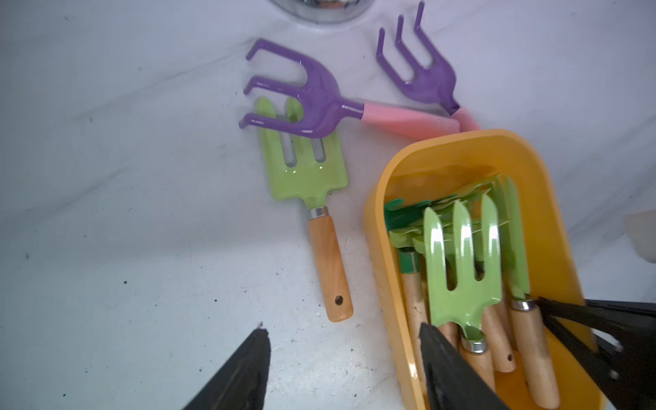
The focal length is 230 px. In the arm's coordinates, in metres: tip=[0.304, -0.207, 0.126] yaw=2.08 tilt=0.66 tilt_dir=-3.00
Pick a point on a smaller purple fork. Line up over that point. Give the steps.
Smaller purple fork: pixel (429, 89)
Going straight down, the gripper lands at: (304, 285)
Gap right in the image: about 0.126 m
Gap up in the image: about 0.185 m
Image right, in the arm's axes = (cos(yaw), sin(yaw)) = (cos(2.08), sin(2.08)) = (-0.487, 0.873)
Image up, in the arm's axes = (-sin(yaw), cos(yaw)) = (-0.873, -0.487)
Move = gap right * image right + gap up * image up = 0.126 * (-0.487, 0.873) + 0.185 * (-0.873, -0.487) = (-0.223, 0.020) m
Target = tip + move = (0.304, -0.207) + (-0.223, 0.020) = (0.081, -0.187) m
Length of the move = sqrt((-0.223)^2 + 0.020^2) = 0.224 m
Lined up before moving (within 0.02 m)? 0.224 >= 0.02, so no
